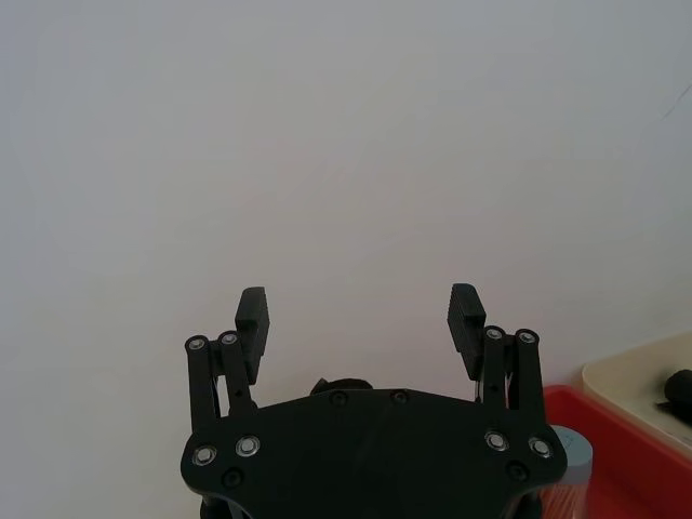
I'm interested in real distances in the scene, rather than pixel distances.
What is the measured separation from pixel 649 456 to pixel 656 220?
0.827 ft

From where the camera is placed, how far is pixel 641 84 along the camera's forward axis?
401 mm

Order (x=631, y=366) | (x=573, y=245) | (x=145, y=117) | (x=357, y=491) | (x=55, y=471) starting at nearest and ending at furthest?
1. (x=357, y=491)
2. (x=145, y=117)
3. (x=55, y=471)
4. (x=573, y=245)
5. (x=631, y=366)

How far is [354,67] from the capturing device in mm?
324

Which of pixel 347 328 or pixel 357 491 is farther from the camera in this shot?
pixel 347 328

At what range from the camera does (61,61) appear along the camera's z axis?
273 mm

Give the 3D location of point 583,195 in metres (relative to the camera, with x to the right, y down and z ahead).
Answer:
(0.239, -0.066, 0.423)

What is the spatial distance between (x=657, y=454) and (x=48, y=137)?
1.801 ft

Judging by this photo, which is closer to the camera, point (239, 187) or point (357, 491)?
point (357, 491)

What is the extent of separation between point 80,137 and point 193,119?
0.075m

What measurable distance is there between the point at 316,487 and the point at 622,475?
44.9 cm

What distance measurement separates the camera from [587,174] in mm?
416

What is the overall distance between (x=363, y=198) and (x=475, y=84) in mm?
134

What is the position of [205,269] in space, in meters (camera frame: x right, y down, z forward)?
(-0.105, 0.006, 0.322)

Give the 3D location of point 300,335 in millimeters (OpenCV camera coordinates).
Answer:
(-38, 63, 358)

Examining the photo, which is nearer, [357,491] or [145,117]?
[357,491]

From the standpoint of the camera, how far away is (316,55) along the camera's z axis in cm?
31.5

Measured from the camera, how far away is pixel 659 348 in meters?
0.547

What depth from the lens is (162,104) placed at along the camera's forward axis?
0.295 m

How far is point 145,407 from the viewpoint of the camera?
347 mm

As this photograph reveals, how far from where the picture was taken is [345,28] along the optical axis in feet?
1.036

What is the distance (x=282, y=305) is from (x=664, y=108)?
0.418m

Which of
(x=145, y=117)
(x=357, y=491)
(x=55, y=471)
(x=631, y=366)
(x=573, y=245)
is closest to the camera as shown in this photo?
(x=357, y=491)
